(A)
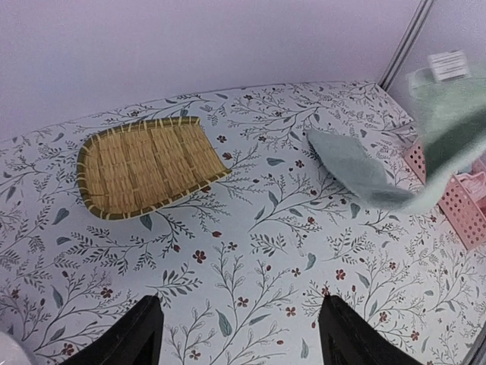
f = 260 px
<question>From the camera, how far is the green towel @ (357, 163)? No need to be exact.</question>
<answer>19 inches</answer>
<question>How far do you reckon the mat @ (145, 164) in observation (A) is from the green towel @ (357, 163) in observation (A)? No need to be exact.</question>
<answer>15 inches</answer>
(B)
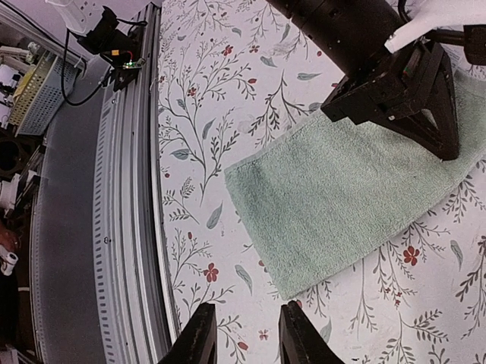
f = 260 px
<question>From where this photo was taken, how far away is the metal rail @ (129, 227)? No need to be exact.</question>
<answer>13 inches</answer>
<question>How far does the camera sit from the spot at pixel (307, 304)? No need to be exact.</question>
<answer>8 inches</answer>
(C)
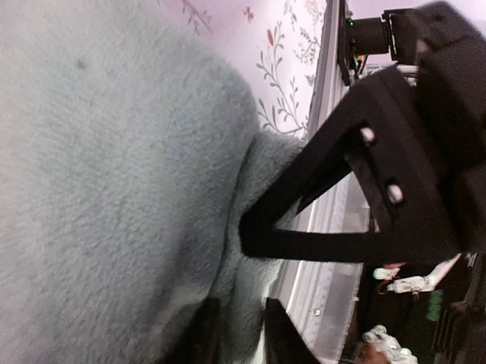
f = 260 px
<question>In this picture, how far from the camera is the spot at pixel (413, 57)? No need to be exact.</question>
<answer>11 inches</answer>
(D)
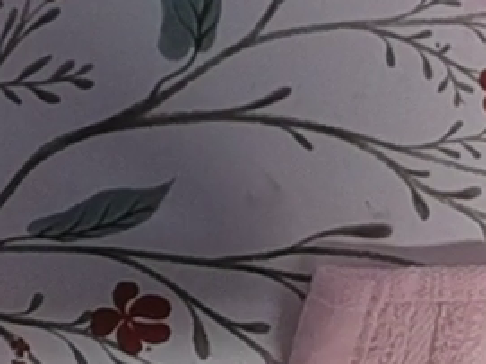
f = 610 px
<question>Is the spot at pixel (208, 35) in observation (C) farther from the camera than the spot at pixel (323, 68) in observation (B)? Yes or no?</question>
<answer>No</answer>
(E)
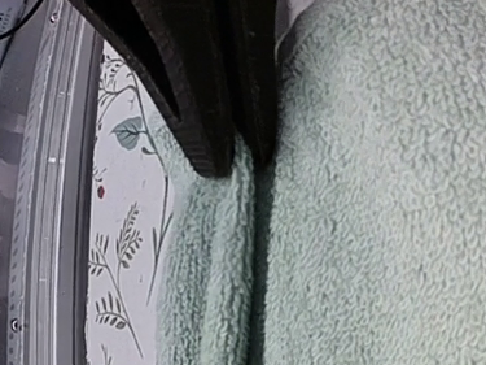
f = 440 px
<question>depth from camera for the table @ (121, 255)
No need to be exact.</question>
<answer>7 inches</answer>
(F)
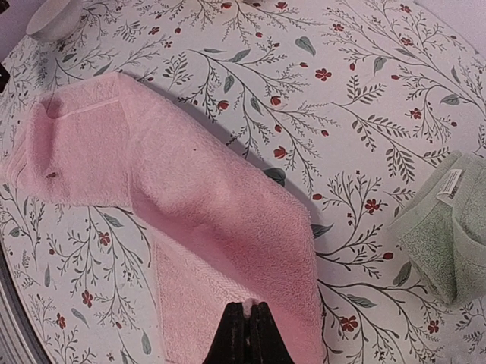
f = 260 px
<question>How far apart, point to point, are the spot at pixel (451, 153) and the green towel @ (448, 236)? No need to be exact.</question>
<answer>4 inches</answer>
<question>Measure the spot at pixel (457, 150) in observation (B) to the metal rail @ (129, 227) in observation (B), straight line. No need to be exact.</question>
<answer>15 inches</answer>
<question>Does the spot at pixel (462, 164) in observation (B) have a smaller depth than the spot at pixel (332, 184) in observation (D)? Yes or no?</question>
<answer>No</answer>
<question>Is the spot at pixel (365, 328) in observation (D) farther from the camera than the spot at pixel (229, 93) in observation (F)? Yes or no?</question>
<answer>No</answer>
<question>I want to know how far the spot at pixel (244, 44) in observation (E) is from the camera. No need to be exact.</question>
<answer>4 inches</answer>
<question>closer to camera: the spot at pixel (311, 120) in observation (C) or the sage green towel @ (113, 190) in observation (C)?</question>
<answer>The sage green towel @ (113, 190) in observation (C)</answer>
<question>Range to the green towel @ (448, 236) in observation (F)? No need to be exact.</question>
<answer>6 inches</answer>
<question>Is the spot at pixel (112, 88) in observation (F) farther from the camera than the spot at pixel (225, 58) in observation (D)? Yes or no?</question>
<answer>Yes</answer>
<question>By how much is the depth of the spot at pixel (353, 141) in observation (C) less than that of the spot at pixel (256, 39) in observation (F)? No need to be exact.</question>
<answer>8 inches</answer>
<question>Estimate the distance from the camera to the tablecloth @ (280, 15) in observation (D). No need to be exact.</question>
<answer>4 inches</answer>
